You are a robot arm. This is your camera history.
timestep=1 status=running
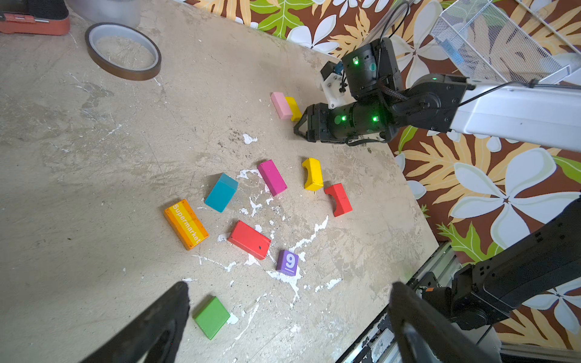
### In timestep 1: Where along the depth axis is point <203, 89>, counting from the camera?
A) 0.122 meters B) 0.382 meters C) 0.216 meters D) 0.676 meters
B

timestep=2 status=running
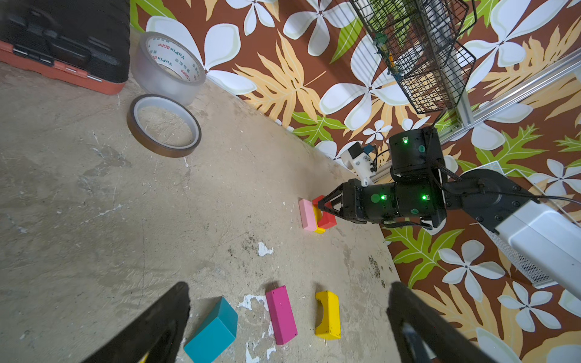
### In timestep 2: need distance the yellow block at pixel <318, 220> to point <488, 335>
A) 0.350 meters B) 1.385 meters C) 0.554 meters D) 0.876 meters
C

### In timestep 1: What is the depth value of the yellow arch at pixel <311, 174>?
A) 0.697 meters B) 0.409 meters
B

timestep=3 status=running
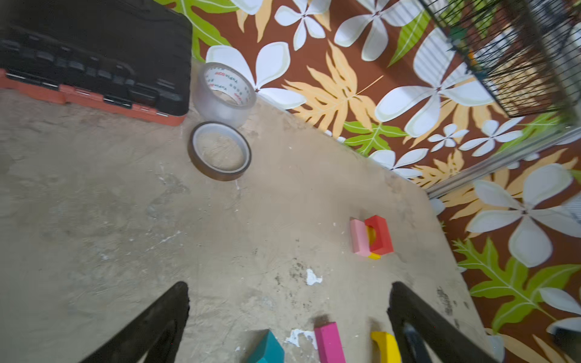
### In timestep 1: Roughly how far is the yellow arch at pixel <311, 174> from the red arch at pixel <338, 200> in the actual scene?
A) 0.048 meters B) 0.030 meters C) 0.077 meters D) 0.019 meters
C

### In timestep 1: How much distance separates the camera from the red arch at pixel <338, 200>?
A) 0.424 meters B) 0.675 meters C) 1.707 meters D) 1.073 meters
A

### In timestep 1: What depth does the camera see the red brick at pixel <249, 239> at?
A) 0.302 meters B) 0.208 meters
A

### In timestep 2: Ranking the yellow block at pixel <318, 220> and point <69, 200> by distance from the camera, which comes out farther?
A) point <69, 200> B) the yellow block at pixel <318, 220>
B

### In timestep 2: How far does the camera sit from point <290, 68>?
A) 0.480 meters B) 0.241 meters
A

